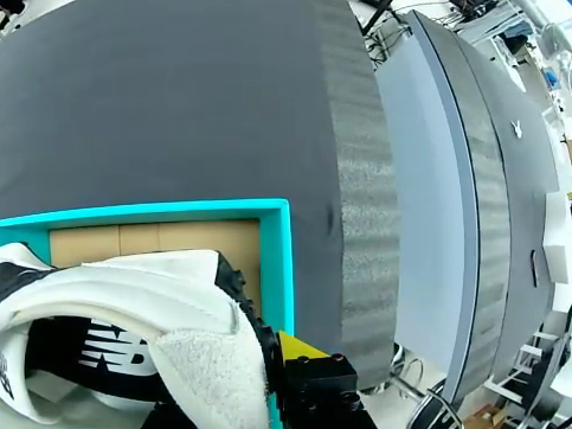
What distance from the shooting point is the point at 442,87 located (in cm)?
57.7

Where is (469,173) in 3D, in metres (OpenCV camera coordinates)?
(0.488, -0.119, 0.526)

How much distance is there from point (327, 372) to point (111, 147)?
0.41m

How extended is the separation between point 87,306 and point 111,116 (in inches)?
15.56

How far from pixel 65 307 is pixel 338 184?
1.272 ft

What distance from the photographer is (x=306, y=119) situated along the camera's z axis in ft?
1.31

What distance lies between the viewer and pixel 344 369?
0.260 ft

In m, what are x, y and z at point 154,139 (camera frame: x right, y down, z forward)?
(-0.197, -0.120, 0.334)

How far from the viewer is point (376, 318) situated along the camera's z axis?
15.83 inches

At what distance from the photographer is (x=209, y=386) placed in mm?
55

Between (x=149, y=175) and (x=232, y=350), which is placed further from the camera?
(x=149, y=175)

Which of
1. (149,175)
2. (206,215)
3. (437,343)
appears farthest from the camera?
(437,343)

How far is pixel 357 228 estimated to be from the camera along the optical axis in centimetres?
40.3

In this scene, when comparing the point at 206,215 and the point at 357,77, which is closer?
the point at 206,215

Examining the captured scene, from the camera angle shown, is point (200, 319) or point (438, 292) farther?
point (438, 292)

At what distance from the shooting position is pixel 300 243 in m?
0.37

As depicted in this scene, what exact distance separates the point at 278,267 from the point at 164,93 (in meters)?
0.34

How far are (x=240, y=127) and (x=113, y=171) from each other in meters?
0.21

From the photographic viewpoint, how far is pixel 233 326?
0.239 ft

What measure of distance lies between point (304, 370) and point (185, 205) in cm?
17.3

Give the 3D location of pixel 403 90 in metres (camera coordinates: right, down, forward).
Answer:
(0.431, -0.451, 0.756)

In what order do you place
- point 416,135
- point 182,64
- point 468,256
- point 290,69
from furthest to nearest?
1. point 416,135
2. point 468,256
3. point 290,69
4. point 182,64

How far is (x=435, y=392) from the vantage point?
0.69 m
